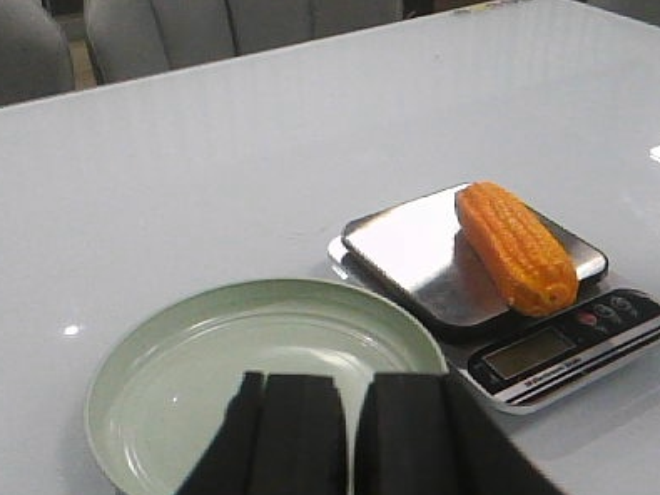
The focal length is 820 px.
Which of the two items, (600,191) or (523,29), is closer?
(600,191)

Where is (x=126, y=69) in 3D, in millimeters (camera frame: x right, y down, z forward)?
(-275, -240, 1115)

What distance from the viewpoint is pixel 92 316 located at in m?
0.556

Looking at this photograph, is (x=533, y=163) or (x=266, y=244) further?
(x=533, y=163)

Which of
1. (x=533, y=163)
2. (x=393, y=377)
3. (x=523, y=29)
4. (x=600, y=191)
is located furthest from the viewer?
(x=523, y=29)

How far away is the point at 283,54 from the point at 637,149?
0.440m

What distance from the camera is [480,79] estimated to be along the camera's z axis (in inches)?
35.23

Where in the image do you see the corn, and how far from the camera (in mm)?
[518,244], 476 mm

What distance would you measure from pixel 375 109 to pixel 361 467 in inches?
29.82

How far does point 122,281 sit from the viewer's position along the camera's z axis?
591 mm

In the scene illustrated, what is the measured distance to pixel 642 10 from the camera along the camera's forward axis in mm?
1111

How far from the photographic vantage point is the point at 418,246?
54.5 centimetres

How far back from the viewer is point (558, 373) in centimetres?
45.7

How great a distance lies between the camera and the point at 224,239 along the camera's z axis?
63.4 cm

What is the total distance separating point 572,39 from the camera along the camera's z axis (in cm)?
99.7

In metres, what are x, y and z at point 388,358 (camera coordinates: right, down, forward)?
(0.035, 0.067, 0.492)

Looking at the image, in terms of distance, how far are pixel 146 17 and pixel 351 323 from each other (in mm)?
790

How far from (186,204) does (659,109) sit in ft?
1.568
